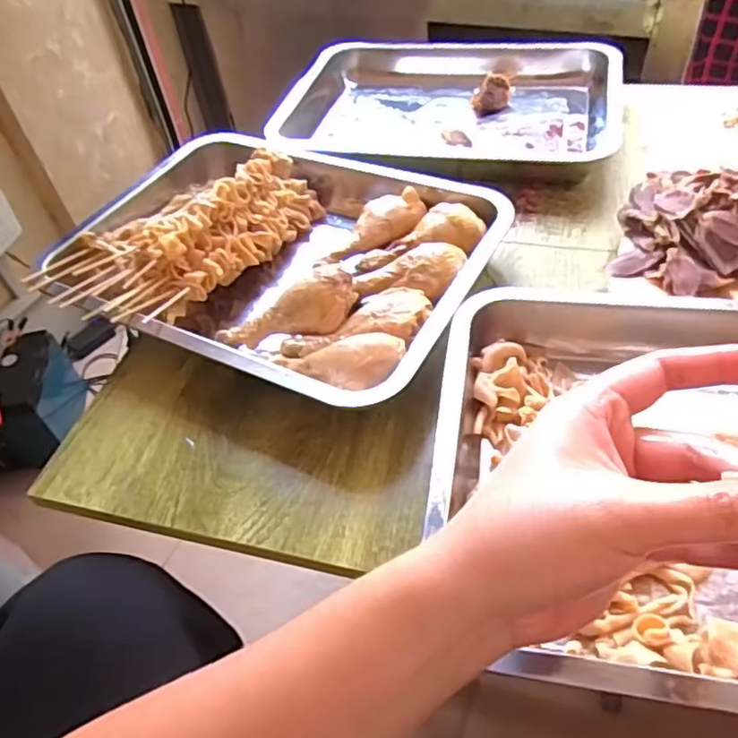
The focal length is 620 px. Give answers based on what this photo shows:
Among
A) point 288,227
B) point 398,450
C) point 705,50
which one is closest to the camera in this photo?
point 398,450

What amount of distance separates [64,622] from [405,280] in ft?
1.08

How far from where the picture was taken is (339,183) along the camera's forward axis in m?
0.63

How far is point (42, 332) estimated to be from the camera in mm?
1142

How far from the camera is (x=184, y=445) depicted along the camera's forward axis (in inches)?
17.38

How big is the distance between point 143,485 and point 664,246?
42.4 cm

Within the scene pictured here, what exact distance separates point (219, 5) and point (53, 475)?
3.100ft

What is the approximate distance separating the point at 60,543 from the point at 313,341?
0.86 meters

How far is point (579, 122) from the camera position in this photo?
0.69 meters

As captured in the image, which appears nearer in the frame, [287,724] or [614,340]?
[287,724]

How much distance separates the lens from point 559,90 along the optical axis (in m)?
0.73

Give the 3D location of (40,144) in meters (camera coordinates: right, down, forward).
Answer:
(-0.589, -0.402, 1.107)

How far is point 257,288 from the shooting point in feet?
1.85

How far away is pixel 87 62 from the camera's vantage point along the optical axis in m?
1.13

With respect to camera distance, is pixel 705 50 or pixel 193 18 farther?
pixel 705 50

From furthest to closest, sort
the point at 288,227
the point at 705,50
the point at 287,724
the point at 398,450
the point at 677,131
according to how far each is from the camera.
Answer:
the point at 705,50 > the point at 677,131 > the point at 288,227 > the point at 398,450 > the point at 287,724

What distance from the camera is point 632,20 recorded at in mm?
783

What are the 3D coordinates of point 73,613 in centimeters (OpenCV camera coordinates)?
(-18.3, 15.2, 38.3)

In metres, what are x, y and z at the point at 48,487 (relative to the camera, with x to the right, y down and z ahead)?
(-0.219, 0.081, 0.423)

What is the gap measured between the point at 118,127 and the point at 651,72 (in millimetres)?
971

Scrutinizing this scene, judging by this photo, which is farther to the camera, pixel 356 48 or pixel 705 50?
pixel 705 50

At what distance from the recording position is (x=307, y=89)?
740 mm

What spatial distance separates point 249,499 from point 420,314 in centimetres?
17.8
